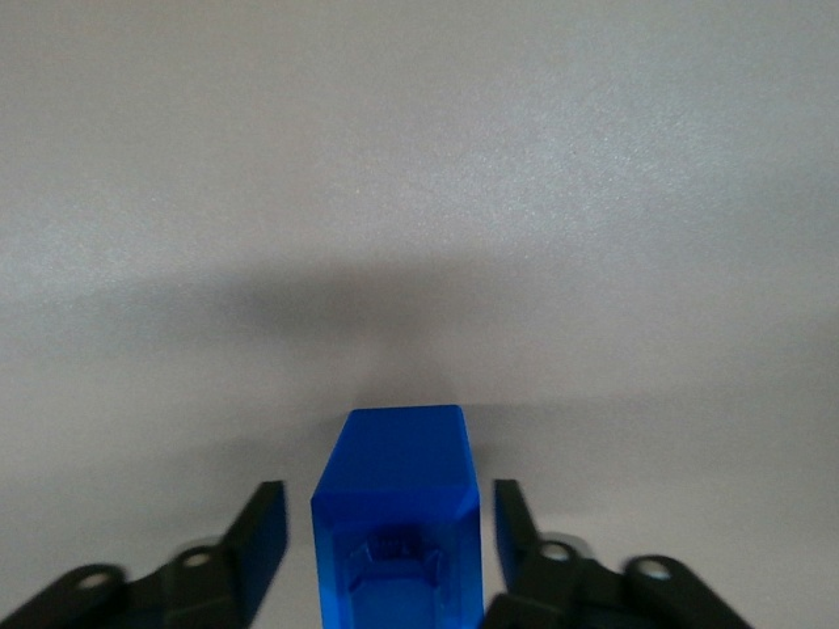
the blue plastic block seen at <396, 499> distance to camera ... 13 cm
